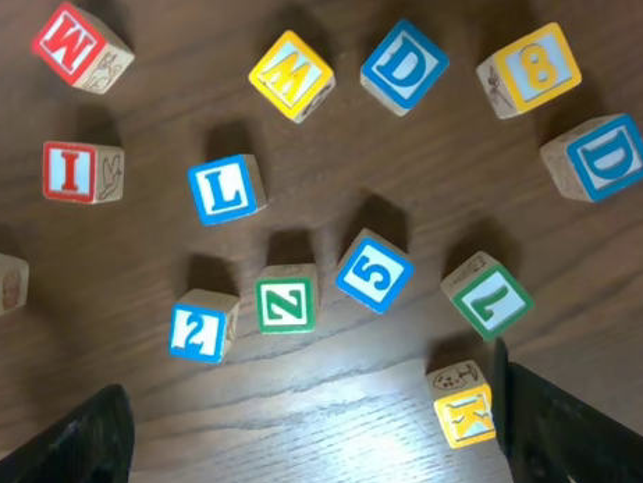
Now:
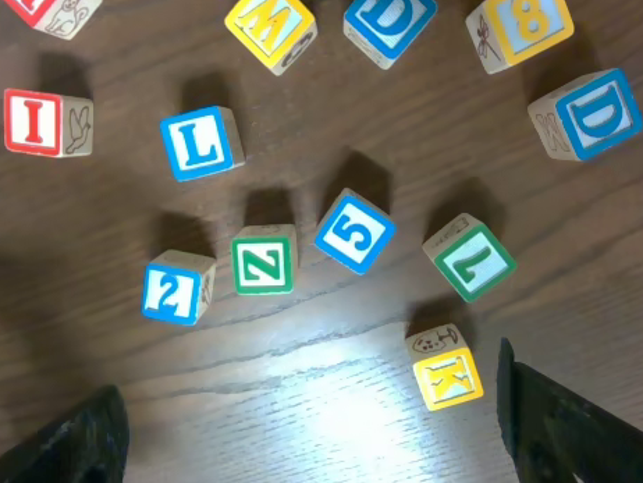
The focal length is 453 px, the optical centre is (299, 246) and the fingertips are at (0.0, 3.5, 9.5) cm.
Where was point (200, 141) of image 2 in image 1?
[225, 187]
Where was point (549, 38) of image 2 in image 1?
[557, 86]
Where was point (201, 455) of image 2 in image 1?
out of view
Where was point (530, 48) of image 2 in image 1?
[540, 96]
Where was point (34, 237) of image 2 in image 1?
[66, 278]
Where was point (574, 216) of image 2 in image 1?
[590, 253]
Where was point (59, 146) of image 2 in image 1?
[93, 193]
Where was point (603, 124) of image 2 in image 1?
[614, 167]
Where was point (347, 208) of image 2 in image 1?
[366, 249]
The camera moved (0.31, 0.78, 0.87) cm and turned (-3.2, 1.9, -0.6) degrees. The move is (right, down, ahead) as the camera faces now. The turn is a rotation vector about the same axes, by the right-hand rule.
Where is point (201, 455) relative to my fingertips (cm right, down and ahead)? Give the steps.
In image 1: out of view, so can't triangulate
Depth ≈ 29.2 cm
Right of the camera ≈ -6.4 cm
Down from the camera ≈ 13.6 cm
Offset = (right, down, depth) - fingertips = (-6.4, 13.6, 29.2) - (0.0, 3.5, 9.5) = (-6.4, 10.1, 19.7) cm
Is that point where the fingertips would close? no
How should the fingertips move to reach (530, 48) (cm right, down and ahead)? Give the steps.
In image 1: (540, 96)
Lens distortion: small
Corrected for the turn = (540, 96) rotated by (3.2, -1.9, 0.6) degrees = (527, 73)
Shift in y = 73 - 48 = 25 px
Pixels from centre = 73 - 246 = -173 px
Depth = (focal length * move down - pixels from centre * move ahead) / shift = (453 * 0.78 - (-173) * 0.87) / 25 = (353.34 - (-150.51)) / 25 = 503.85 / 25 = 20.2 cm
Right of the camera ≈ 10.4 cm
Down from the camera ≈ -9.0 cm
Offset = (right, down, depth) - fingertips = (10.4, -9.0, 20.2) - (0.0, 3.5, 9.5) = (10.4, -12.5, 10.7) cm
Is that point where the fingertips would close? no
